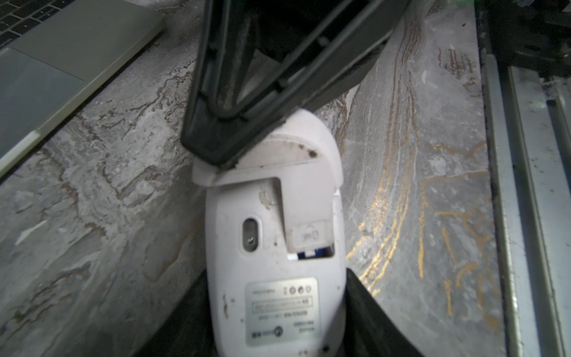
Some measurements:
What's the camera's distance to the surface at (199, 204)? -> around 116 mm
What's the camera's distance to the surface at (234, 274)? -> around 73 mm
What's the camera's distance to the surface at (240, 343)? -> around 70 mm
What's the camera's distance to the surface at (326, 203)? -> around 80 mm
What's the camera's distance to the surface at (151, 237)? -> around 108 mm
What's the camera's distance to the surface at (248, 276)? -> around 74 mm
